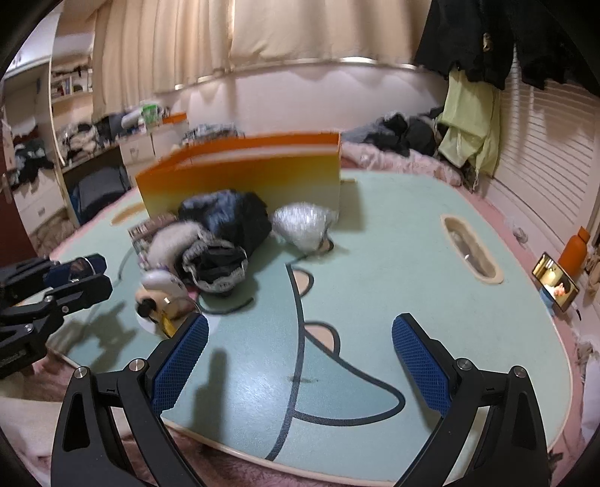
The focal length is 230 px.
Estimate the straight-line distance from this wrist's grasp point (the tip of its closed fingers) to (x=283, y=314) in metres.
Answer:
0.02

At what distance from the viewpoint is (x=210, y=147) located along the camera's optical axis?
309mm

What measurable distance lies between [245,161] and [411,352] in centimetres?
19.0

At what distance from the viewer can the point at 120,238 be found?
0.24m

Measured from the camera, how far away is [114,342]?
4.65 inches

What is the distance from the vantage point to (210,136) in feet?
4.21

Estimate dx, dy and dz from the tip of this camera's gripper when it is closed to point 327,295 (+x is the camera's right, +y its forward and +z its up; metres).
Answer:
(0.018, 0.022, 0.008)

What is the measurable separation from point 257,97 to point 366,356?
61.92 inches

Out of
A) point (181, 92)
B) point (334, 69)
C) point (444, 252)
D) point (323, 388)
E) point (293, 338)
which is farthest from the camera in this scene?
point (181, 92)

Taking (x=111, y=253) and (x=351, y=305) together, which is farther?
(x=111, y=253)

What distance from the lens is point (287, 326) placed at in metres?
0.13

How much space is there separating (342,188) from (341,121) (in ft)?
3.93

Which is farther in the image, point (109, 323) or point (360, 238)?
point (360, 238)

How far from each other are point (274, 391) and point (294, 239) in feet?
0.37

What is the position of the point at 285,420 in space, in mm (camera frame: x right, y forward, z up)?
(-6, 87, -79)

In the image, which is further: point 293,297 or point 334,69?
point 334,69

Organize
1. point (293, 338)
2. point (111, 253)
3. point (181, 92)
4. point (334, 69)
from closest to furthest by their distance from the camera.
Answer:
1. point (293, 338)
2. point (111, 253)
3. point (334, 69)
4. point (181, 92)

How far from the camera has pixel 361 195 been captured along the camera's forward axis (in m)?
0.27

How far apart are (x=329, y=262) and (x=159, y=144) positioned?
1557 millimetres

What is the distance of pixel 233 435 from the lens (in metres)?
0.08

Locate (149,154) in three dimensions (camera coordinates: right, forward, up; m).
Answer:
(-0.975, 1.186, 0.632)

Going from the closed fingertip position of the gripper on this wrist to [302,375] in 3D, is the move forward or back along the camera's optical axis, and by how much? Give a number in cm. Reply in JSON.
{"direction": "back", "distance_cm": 2.3}

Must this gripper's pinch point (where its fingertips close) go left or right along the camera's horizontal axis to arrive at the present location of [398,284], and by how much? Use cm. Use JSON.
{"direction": "right", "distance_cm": 6.9}

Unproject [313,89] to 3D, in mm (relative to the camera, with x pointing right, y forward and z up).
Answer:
(89, 1153, 981)

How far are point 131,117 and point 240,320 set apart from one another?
2046 millimetres

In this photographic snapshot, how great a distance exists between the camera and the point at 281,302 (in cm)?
15.0

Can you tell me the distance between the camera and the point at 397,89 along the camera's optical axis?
1027 mm
